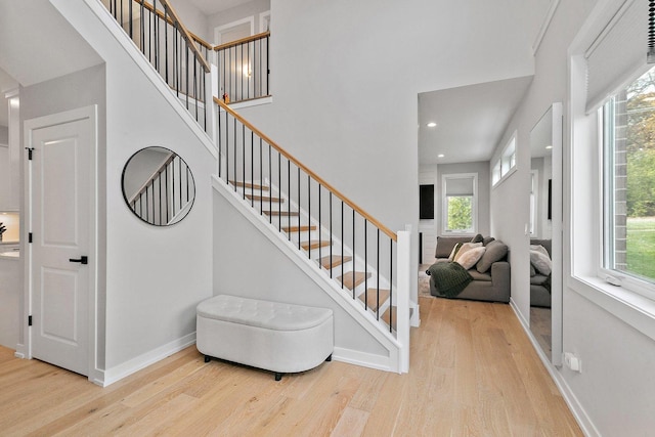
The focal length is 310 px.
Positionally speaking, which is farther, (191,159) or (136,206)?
(191,159)

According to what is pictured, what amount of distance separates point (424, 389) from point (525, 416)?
600 mm

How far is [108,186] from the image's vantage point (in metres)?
2.25

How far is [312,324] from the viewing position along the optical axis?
233cm

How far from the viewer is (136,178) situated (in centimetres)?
245

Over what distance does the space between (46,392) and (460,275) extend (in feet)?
14.9

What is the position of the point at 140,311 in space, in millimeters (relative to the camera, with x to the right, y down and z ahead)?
(-1479, 737, 2459)

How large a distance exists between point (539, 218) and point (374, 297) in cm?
163

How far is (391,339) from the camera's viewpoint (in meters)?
2.43

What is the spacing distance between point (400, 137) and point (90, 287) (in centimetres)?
319

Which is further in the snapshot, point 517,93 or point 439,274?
point 439,274

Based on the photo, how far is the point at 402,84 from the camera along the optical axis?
3.51 metres

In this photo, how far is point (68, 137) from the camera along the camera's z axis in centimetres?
241

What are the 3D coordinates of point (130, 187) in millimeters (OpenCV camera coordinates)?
(-1525, -238, 2404)

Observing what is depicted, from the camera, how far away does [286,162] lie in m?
4.20

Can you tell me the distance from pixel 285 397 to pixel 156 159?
2.13m

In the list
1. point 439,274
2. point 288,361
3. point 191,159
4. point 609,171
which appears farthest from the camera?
point 439,274

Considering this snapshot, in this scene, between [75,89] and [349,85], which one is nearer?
[75,89]

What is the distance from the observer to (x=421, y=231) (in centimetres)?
805

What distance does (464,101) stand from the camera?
3662 millimetres

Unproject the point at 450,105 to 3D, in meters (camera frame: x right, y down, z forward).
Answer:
(1.51, -1.38, 3.81)

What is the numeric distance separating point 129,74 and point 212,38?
4.38 metres

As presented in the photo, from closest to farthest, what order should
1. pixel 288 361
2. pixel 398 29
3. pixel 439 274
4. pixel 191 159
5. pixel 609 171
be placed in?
pixel 609 171 → pixel 288 361 → pixel 191 159 → pixel 398 29 → pixel 439 274
